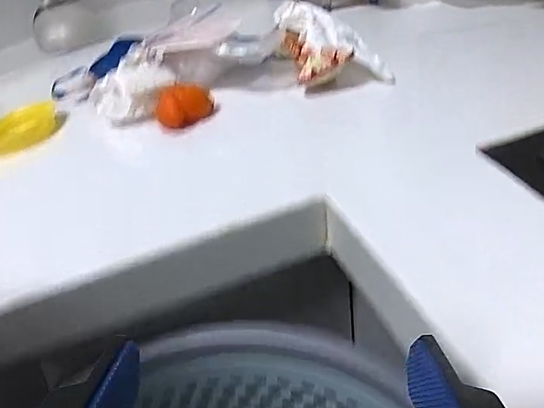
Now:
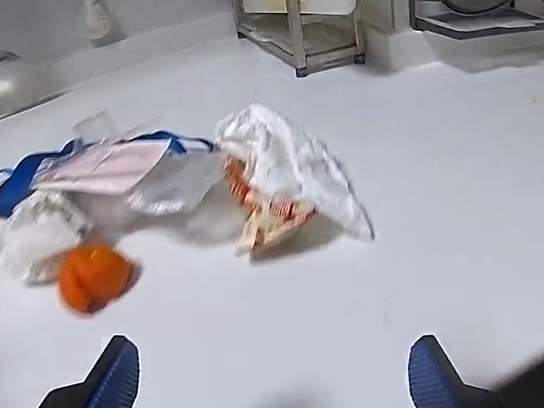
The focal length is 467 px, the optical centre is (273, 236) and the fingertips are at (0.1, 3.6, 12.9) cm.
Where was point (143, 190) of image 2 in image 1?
[227, 43]
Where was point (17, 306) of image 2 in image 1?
[114, 139]
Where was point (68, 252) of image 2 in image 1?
[165, 88]
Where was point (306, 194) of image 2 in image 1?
[345, 47]
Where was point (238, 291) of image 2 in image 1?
[299, 116]
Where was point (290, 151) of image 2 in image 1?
[331, 28]
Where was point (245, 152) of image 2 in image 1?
[299, 26]
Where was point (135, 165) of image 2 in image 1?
[219, 28]
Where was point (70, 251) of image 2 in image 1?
[167, 87]
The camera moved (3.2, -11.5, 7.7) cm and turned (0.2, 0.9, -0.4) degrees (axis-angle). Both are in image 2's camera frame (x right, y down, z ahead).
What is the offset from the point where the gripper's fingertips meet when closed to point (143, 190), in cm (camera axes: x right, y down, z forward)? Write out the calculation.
Same point in image 1: (227, 43)
Lens distortion: too large to triangulate
Estimated depth ≈ 24.7 cm
Right of the camera ≈ -7.1 cm
Down from the camera ≈ -2.5 cm
From the fingertips = (right, down, depth) − fingertips = (-7.1, -2.5, 24.7) − (0.1, 3.6, 12.9) = (-7.2, -6.1, 11.8) cm
Between the fingers? no
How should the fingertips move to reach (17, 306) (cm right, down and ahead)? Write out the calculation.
Same point in image 1: (114, 139)
Lens distortion: too large to triangulate
Estimated depth ≈ 25.2 cm
Right of the camera ≈ -15.7 cm
Down from the camera ≈ 4.2 cm
From the fingertips = (right, down, depth) − fingertips = (-15.7, 4.2, 25.2) − (0.1, 3.6, 12.9) = (-15.8, 0.6, 12.3) cm
Between the fingers? no
